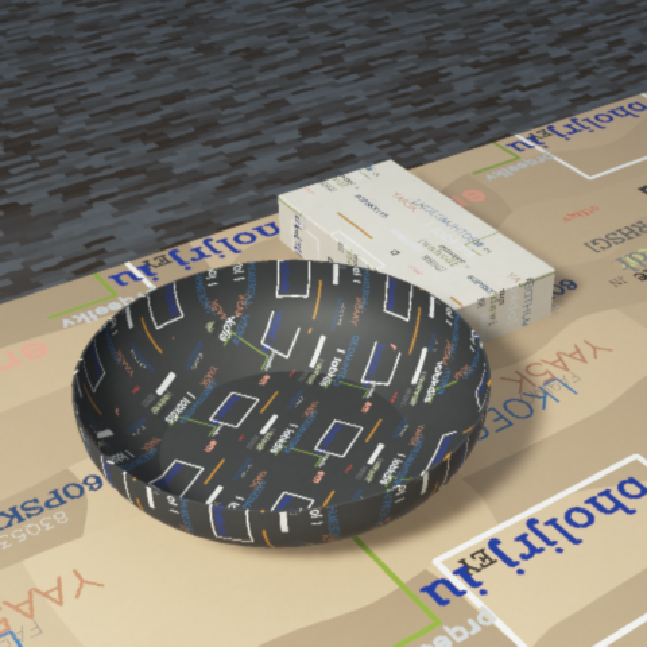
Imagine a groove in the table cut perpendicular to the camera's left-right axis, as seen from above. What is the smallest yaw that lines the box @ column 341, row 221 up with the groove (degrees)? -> About 33 degrees.
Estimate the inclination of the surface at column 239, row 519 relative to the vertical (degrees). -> About 3 degrees.
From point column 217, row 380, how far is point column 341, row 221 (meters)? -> About 0.140 m.
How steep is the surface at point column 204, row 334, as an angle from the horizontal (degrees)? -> About 47 degrees.
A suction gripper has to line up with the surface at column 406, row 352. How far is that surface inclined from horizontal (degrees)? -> About 45 degrees.
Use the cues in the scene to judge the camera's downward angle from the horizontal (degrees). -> About 35 degrees.
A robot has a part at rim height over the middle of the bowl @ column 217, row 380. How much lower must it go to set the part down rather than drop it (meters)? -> About 0.049 m.
